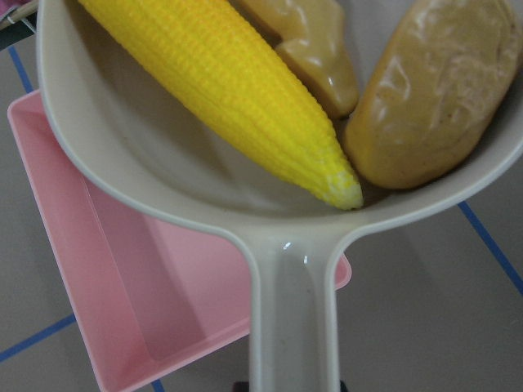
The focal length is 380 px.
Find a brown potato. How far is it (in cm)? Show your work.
Position in the image: (433, 91)
Edge pixels: (380, 59), (490, 120)
Apparent size = √((490 − 380)² + (120 − 59)²) = 126 px
Actual size ≈ 4.5 cm
Depth = focal length × actual size / apparent size = 380 × 4.5 / 126 = 13.6 cm
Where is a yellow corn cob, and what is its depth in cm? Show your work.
Position in the image: (230, 91)
Edge pixels: (202, 121), (271, 48)
Apparent size = √((271 − 202)² + (121 − 48)²) = 100 px
Actual size ≈ 4.2 cm
Depth = focal length × actual size / apparent size = 380 × 4.2 / 100 = 16.0 cm
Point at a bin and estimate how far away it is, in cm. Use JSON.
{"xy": [74, 246], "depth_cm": 42.2}
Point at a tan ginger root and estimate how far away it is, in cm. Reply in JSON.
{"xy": [315, 45], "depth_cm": 16.1}
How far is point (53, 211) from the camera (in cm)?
42.0
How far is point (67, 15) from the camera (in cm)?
17.4
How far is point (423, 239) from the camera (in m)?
0.424
